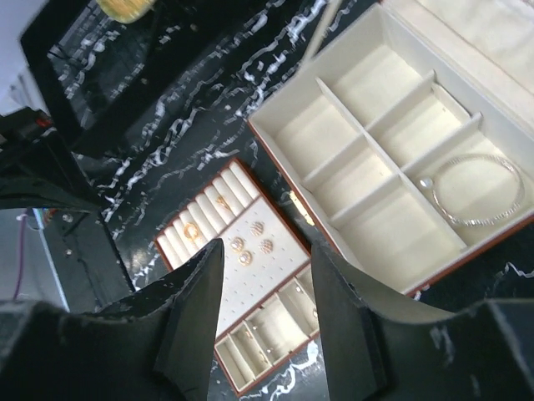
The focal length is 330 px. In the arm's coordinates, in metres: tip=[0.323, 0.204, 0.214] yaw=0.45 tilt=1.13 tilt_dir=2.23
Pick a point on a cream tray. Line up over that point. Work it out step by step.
Cream tray: at (336, 117)
Spot straight below the gripper: (349, 262)
Offset right in the picture: about -0.004 m
Offset up in the picture: about 0.158 m
Picture right, in the arm's axes = (cos(yaw), sin(yaw)) = (cos(0.45), sin(0.45)) = (0.900, 0.435)
Picture up, in the arm's axes = (-sin(yaw), cos(yaw)) = (-0.435, 0.900)
Move = offset right * picture right + offset up * picture up = -0.004 * (0.900, 0.435) + 0.158 * (-0.435, 0.900) = (-0.072, 0.140) m
New position = tip + move = (0.323, 0.204) + (-0.072, 0.140) = (0.251, 0.344) m
Length of the move = sqrt((-0.072)^2 + 0.140^2) = 0.157 m
Lined up already (within 0.02 m)? 0.157 >= 0.02, so no
